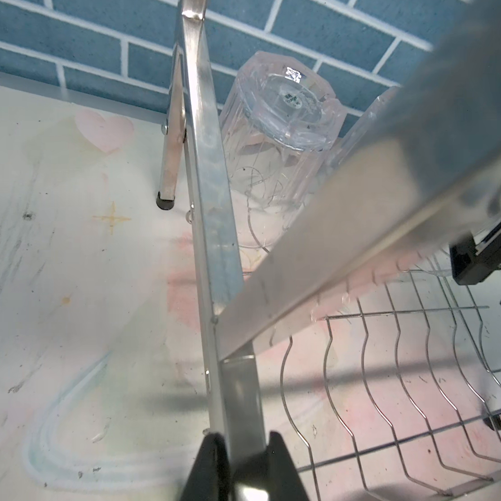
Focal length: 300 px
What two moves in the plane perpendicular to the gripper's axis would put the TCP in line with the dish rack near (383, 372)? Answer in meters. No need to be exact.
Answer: right by 0.14 m, then down by 0.12 m
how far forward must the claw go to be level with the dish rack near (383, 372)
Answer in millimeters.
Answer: about 153 mm
